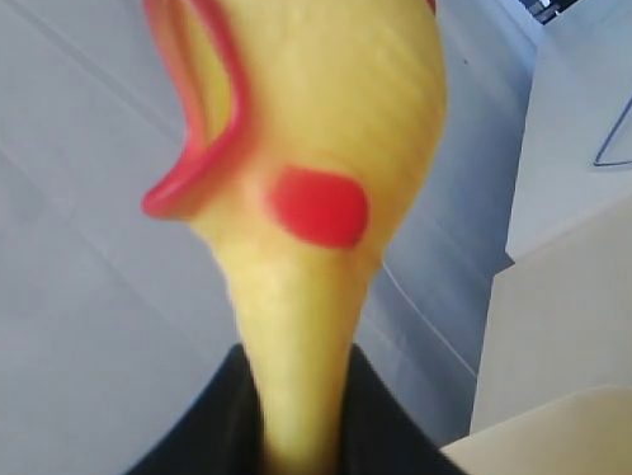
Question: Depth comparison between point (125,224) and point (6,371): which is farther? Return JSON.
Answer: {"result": "point (125,224)"}

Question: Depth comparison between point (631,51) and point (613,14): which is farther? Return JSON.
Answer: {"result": "point (613,14)"}

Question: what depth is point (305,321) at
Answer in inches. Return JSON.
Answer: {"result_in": 3.5}

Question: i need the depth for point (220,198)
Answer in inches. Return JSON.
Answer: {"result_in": 3.4}

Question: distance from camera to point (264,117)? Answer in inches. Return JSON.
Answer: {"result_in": 3.4}

